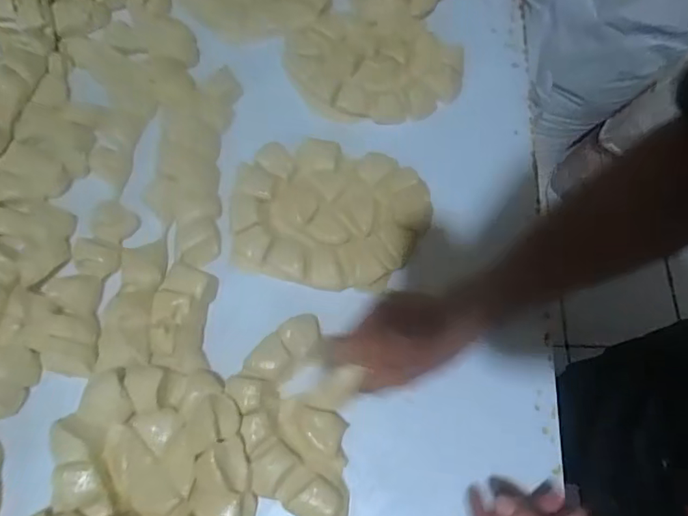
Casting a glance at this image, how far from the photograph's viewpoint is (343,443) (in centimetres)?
51.0

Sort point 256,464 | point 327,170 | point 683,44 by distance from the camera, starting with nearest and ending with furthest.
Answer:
point 256,464, point 327,170, point 683,44

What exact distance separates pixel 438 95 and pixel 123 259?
1.394ft

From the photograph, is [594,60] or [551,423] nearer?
[551,423]

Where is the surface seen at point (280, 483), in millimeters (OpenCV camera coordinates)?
(-59, 212, 486)

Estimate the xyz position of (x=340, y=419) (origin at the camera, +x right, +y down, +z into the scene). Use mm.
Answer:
(-4, 157, 503)

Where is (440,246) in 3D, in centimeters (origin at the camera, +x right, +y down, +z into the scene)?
(12.2, -1.4, 65.1)

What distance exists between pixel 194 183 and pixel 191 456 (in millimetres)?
306

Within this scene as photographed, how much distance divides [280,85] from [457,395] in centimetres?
50.1

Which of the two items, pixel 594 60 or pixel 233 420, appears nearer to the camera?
pixel 233 420

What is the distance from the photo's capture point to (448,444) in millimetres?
519

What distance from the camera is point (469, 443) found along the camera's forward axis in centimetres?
51.9

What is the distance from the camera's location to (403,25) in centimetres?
68.5

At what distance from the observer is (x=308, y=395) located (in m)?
0.54

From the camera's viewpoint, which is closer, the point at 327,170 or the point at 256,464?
the point at 256,464

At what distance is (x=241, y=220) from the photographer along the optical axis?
0.58 meters

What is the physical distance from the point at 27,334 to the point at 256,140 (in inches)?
16.59

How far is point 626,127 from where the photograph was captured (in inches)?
48.42

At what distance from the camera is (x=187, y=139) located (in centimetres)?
63.7

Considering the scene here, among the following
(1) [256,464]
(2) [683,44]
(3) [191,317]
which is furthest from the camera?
(2) [683,44]

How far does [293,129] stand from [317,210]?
0.807 feet

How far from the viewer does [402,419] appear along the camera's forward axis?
521 mm

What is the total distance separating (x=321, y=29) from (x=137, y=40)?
24.1cm
